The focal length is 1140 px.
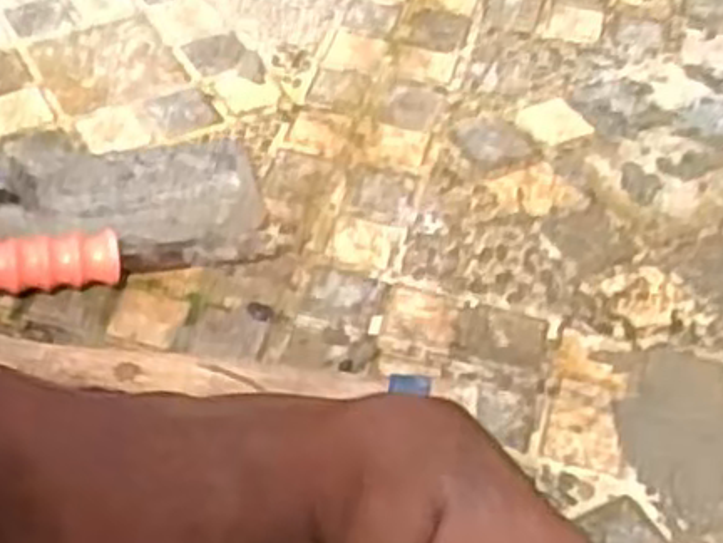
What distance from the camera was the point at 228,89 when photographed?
2.715 ft

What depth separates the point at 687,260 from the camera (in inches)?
29.21

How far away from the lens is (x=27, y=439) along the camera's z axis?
208 millimetres

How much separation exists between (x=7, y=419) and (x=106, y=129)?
59.1cm

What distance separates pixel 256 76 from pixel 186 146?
3.88 inches

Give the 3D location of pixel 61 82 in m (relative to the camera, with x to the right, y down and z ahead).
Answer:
(-0.223, -0.140, 0.819)

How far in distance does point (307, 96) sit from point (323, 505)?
2.190ft

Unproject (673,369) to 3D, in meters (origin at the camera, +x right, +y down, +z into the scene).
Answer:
(0.178, 0.055, 0.685)

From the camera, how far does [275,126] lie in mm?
805

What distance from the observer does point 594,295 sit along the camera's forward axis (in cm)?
71.3

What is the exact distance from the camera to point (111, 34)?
0.86 metres

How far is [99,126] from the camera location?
2.568ft

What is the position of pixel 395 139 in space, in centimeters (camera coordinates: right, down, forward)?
(2.3, -9.3, 80.5)

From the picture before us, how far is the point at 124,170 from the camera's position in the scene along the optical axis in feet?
2.46

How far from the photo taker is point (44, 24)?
34.41 inches

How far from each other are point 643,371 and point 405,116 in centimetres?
25.4

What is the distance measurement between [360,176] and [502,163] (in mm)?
98
